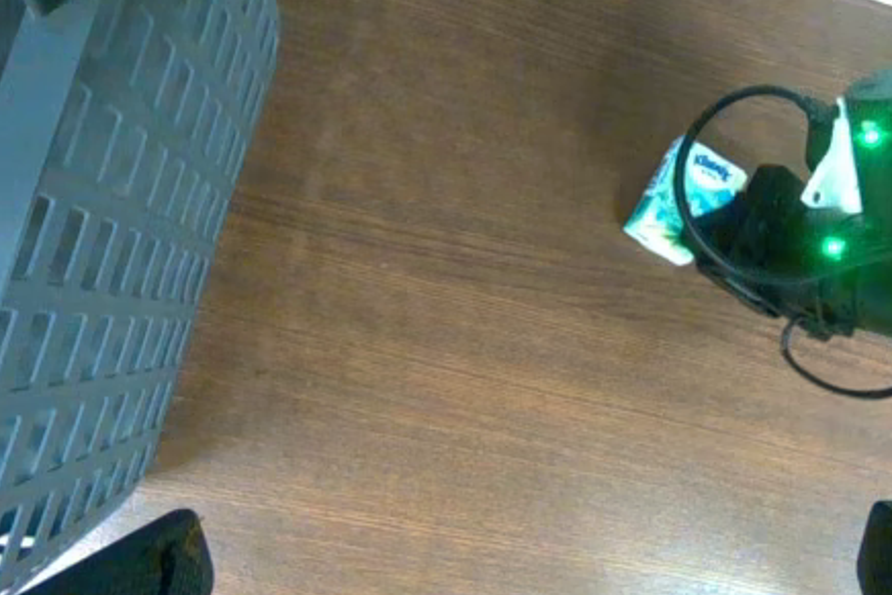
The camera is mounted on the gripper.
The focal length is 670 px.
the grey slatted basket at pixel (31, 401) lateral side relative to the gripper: Left
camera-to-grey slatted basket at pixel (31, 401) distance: 238 mm
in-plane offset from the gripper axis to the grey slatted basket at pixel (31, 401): Left: 184 mm; down: 63 mm
